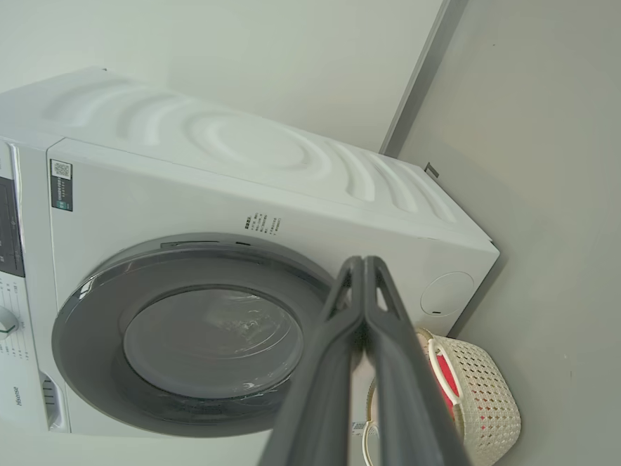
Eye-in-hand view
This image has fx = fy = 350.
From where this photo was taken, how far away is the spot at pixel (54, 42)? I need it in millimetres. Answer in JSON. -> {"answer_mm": 768}
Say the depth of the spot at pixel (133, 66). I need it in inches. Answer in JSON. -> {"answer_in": 31.3}
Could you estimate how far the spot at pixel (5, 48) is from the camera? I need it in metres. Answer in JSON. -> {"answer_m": 0.767}
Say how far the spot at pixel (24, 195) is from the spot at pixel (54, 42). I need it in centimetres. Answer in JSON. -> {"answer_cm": 60.7}
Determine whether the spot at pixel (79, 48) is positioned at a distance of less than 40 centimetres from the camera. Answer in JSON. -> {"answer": false}
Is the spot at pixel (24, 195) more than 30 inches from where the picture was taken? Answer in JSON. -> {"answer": false}
